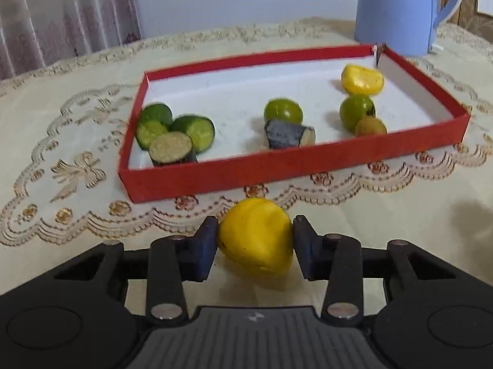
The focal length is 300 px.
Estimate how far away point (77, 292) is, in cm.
6.1
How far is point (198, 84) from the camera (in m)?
0.357
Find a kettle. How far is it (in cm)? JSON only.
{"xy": [399, 15], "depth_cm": 42.8}
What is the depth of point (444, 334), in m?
0.046
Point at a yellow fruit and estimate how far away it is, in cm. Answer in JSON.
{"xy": [254, 232], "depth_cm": 13.1}
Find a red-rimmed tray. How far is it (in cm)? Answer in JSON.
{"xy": [230, 91], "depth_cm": 34.9}
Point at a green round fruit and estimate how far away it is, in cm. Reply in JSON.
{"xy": [283, 109], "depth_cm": 25.3}
